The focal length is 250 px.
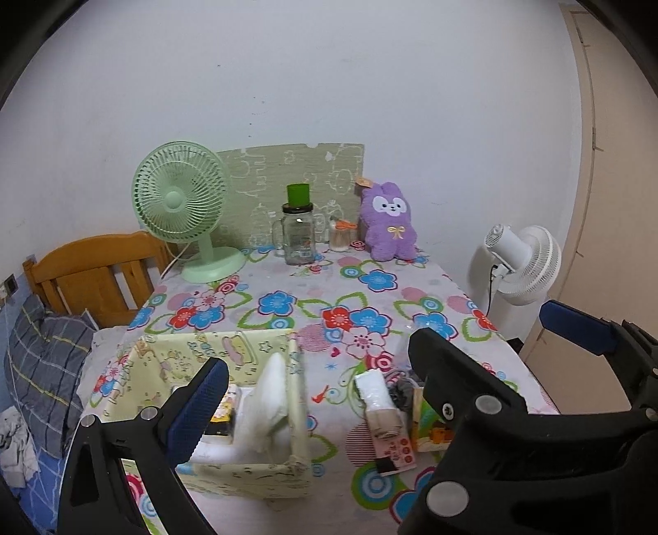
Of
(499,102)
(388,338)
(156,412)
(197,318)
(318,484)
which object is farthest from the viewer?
(499,102)

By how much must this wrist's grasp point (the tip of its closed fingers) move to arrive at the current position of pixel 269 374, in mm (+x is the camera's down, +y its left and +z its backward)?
(47, 59, -95)

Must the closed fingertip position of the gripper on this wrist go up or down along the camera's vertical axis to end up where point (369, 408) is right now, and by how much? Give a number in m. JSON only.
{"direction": "down", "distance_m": 0.101}

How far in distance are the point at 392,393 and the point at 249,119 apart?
26.61 inches

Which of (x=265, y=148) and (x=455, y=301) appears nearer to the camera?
(x=455, y=301)

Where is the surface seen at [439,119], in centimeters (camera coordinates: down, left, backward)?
(-49.6, -31.7, -57.6)

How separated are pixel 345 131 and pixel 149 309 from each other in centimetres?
64.8

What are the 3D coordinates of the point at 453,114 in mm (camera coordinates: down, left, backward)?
(-525, -369, -566)

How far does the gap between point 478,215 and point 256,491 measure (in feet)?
3.084

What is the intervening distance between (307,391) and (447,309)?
1.002 feet

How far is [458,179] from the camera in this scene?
0.682 metres

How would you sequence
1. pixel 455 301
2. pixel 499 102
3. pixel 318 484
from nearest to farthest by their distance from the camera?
pixel 318 484 → pixel 455 301 → pixel 499 102

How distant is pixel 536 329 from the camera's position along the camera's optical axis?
3.497 feet

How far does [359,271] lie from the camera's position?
57.4 cm

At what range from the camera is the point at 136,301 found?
27.42 inches

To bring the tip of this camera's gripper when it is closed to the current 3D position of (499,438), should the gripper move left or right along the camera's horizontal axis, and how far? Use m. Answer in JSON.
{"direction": "right", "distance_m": 0.037}

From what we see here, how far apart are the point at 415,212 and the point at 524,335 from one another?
115.8 cm

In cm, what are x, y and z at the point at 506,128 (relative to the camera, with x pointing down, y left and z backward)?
(-55.1, -60.5, -58.8)

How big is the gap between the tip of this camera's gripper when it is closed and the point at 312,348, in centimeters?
25.1

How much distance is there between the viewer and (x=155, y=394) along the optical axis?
0.234 meters

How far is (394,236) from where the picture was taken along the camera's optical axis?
1.971 feet

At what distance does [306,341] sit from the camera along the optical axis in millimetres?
386

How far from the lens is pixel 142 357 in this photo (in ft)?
0.749

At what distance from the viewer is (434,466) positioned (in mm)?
209

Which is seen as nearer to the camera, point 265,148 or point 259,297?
point 259,297

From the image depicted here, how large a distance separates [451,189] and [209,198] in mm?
688

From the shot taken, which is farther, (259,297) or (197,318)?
(259,297)
